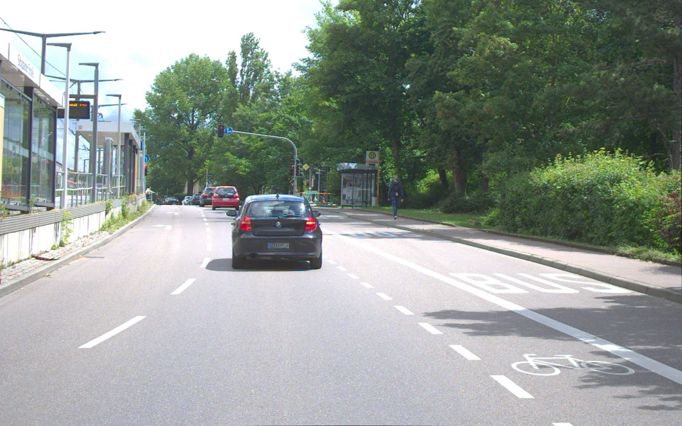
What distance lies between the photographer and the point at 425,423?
803cm

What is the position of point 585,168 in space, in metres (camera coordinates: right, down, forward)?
(6.67, -1.09, 32.93)

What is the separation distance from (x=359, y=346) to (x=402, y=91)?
192 feet

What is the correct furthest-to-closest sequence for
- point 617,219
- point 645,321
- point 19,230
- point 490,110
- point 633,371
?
point 490,110, point 617,219, point 19,230, point 645,321, point 633,371

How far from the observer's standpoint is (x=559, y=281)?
20.5 meters

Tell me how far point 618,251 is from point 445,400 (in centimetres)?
1884

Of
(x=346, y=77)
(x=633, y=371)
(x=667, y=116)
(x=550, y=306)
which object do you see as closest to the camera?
(x=633, y=371)

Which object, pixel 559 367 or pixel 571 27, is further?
pixel 571 27

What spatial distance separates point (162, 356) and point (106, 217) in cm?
2490

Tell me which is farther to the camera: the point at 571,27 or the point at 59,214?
the point at 571,27

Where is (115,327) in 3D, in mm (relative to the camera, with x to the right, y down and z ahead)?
(-2467, 1307, 13470)

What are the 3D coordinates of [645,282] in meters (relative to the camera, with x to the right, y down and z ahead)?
(4.82, 1.15, 19.11)

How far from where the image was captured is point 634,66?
40.9 meters

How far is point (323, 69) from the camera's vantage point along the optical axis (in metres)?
71.7

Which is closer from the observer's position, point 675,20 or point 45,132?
point 45,132

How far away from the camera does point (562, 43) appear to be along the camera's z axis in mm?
39677

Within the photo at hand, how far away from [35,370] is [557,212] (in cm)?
2465

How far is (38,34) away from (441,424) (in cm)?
6282

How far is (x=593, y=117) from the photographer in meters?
38.7

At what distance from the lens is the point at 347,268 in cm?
2376

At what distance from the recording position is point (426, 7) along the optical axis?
70115 mm

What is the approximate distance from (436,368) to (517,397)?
1.55 meters

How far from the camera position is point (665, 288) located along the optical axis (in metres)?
18.3
